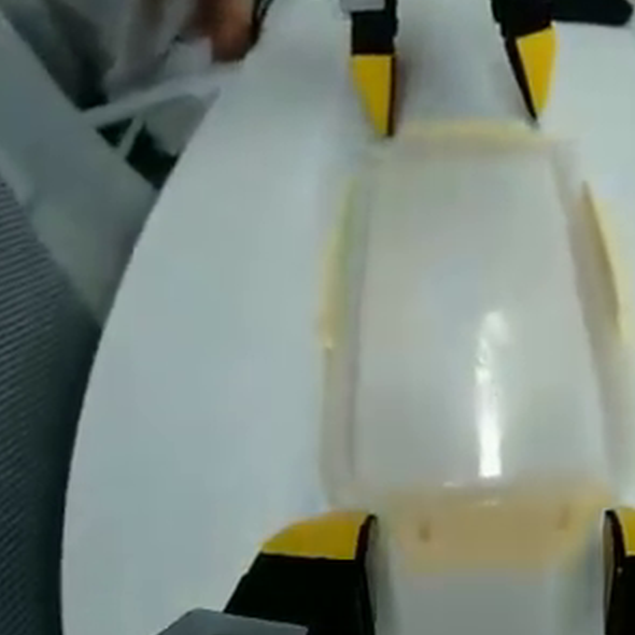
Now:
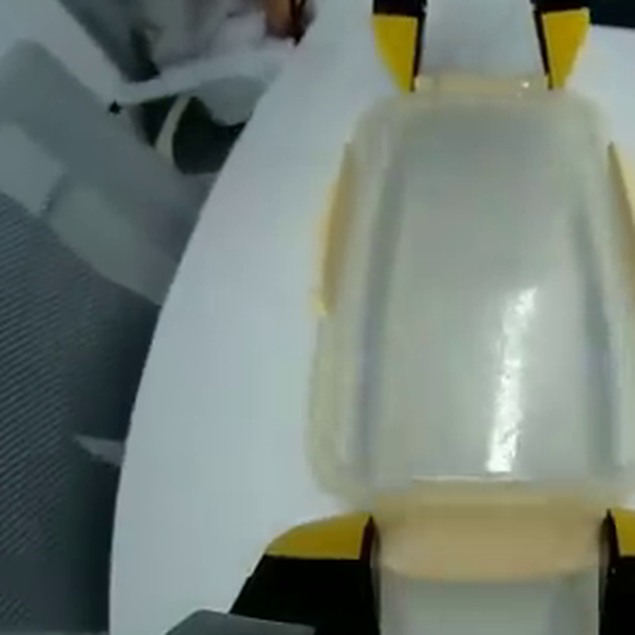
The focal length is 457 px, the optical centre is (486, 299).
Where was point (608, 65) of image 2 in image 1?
[574, 61]
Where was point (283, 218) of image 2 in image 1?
[233, 227]
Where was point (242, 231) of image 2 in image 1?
[189, 244]
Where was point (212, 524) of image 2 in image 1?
[170, 580]
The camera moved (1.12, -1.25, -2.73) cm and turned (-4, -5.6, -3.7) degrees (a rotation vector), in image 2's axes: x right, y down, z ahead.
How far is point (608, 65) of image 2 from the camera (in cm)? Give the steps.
Same point in image 1: (574, 61)
Lens distortion: too large to triangulate
Depth ≈ 30.3 cm
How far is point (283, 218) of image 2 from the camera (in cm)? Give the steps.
Same point in image 1: (233, 227)
Lens distortion: too large to triangulate
Depth ≈ 24.0 cm
